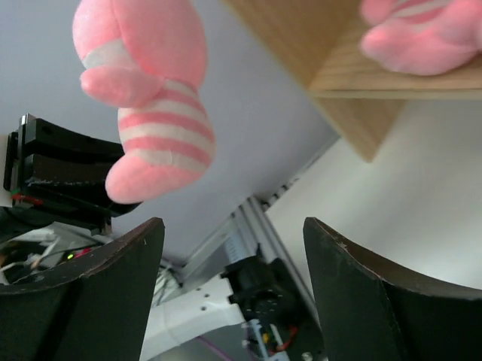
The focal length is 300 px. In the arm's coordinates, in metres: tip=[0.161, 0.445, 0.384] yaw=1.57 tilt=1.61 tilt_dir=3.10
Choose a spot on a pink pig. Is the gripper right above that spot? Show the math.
Pink pig: at (141, 48)
Spot straight below the gripper: (444, 357)
Gap right in the picture ≈ -0.017 m
Gap up in the picture ≈ 0.108 m
Picture right, in the arm's axes = (cos(yaw), sin(yaw)) = (cos(1.57), sin(1.57)) = (0.001, 1.000)
Picture up, in the arm's axes = (-sin(yaw), cos(yaw)) = (-1.000, 0.001)
Move = gap right × picture right + gap up × picture up = -0.017 × (0.001, 1.000) + 0.108 × (-1.000, 0.001) = (-0.108, -0.017) m
New position = tip + move = (0.161, 0.445) + (-0.108, -0.017) = (0.053, 0.428) m
Length of the move = √((-0.108)² + (-0.017)²) = 0.109 m
Lined up (within 0.02 m)? 0.109 ≥ 0.02, so no
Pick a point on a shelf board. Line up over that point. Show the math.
Shelf board: at (349, 75)
Spot straight below the gripper: (444, 357)
Gap right in the picture ≈ 0.068 m, ignoring height (the point only appears left of the landing spot because of the viewpoint)
Gap up in the picture ≈ 0.280 m
Picture right, in the arm's axes = (cos(yaw), sin(yaw)) = (cos(1.57), sin(1.57)) = (0.001, 1.000)
Picture up, in the arm's axes = (-sin(yaw), cos(yaw)) = (-1.000, 0.001)
Move = gap right × picture right + gap up × picture up = 0.068 × (0.001, 1.000) + 0.280 × (-1.000, 0.001) = (-0.280, 0.068) m
New position = tip + move = (0.161, 0.445) + (-0.280, 0.068) = (-0.119, 0.513) m
Length of the move = √((-0.280)² + 0.068²) = 0.288 m
Lined up before moving (within 0.02 m)? 0.288 ≥ 0.02, so no
